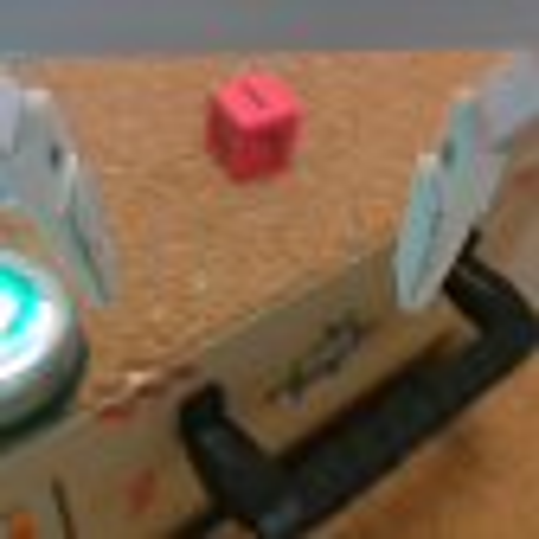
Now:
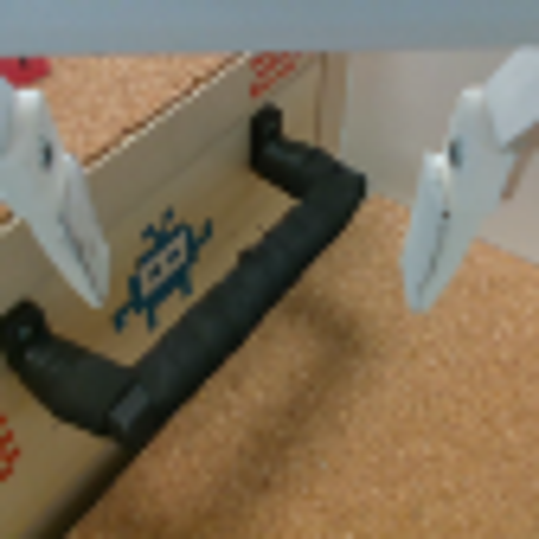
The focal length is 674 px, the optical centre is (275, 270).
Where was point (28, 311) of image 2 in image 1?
[214, 394]
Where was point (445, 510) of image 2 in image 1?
out of view
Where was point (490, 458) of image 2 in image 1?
out of view
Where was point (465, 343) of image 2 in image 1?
out of view
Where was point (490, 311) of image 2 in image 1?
out of view
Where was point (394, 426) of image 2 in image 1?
out of view
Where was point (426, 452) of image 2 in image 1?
out of view
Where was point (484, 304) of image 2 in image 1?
out of view
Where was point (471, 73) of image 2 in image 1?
out of view
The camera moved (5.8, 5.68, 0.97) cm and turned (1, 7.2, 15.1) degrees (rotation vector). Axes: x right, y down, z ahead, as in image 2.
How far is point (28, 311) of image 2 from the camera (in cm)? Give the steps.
Match in image 1: (214, 394)
Lens distortion: small
Corrected for the turn = (214, 394) rotated by (-1, -7.2, -15.1) degrees = (165, 431)
Parallax in x = 165 − 28 = 137 px
Pixels from centre = 165 − 275 = -110 px
Depth = (focal length × move right − pixels from centre × move ahead) / parallax = (674 × 5.8 − (-110) × 0.97) / 137 = (3909.2 − (-106.7)) / 137 = 4015.9 / 137 = 29.3 cm
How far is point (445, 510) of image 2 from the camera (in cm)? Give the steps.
Match in image 1: out of view, so can't triangulate
Estimated depth ≈ 42.2 cm
